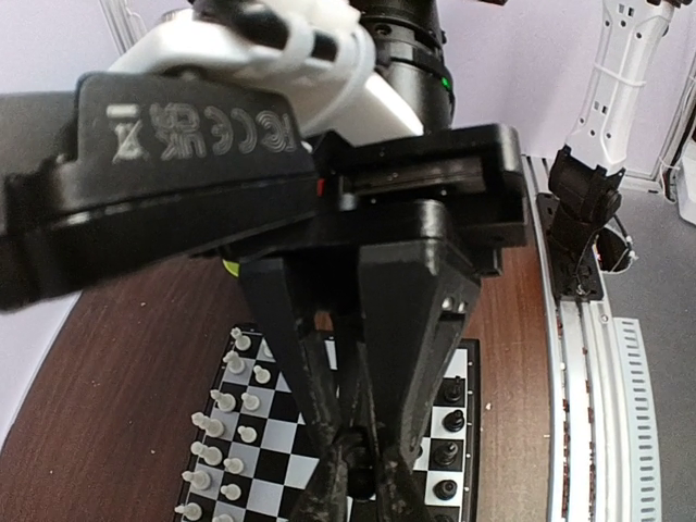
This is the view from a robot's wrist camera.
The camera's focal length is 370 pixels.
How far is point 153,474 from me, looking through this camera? 317 millimetres
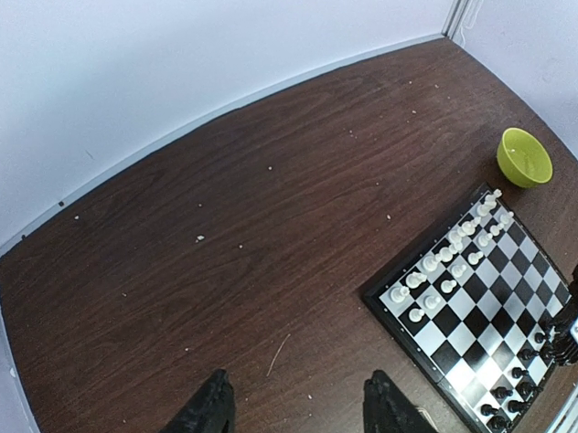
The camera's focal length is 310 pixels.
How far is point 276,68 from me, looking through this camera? 500 millimetres
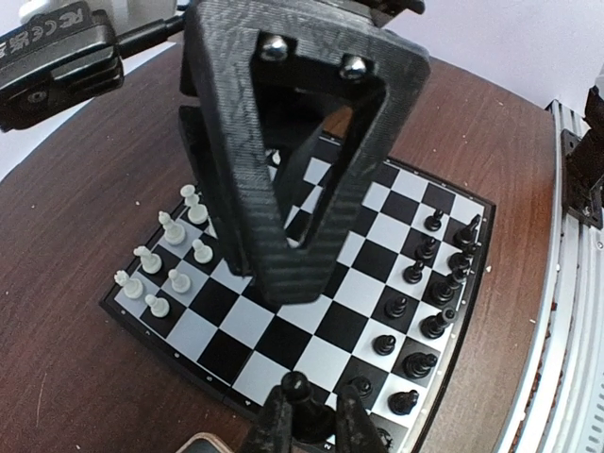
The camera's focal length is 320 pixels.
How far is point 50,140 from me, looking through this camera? 380 millimetres
